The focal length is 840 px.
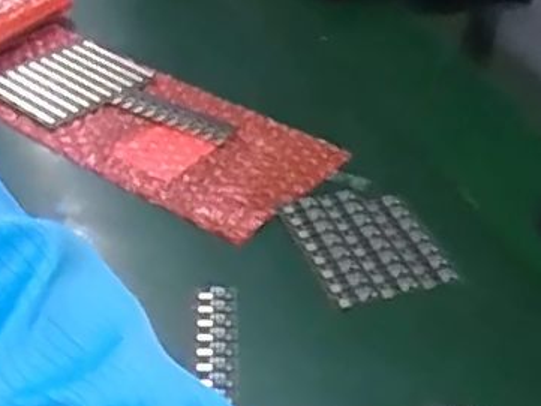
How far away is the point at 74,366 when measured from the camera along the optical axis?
0.248 m

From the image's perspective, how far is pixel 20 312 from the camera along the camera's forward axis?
25.2 cm

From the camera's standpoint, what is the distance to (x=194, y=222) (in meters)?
0.495

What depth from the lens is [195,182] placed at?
1.707 ft

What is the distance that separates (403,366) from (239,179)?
0.538 feet

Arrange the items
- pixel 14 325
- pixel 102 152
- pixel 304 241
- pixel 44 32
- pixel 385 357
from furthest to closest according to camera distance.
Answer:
pixel 44 32, pixel 102 152, pixel 304 241, pixel 385 357, pixel 14 325

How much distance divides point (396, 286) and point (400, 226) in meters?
0.049

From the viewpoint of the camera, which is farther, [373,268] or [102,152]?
[102,152]

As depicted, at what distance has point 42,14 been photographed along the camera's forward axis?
68.5 centimetres

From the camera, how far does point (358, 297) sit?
17.45 inches

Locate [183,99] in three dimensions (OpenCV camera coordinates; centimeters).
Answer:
(-6.2, -7.3, 60.0)

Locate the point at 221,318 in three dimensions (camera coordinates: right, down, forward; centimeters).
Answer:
(-2.5, 5.9, 43.0)

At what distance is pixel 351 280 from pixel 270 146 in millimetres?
134

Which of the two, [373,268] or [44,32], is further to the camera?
[44,32]

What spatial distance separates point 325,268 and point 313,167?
0.095 metres

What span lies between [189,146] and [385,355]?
20.1cm

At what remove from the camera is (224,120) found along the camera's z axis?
58.1 centimetres

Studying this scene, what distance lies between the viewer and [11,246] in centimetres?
25.8

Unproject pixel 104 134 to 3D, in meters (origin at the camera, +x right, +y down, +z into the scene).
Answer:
(-0.110, -0.046, 0.561)

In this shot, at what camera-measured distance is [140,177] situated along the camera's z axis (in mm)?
528

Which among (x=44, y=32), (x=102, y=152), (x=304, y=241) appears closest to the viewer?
(x=304, y=241)

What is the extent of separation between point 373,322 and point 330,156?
145 millimetres
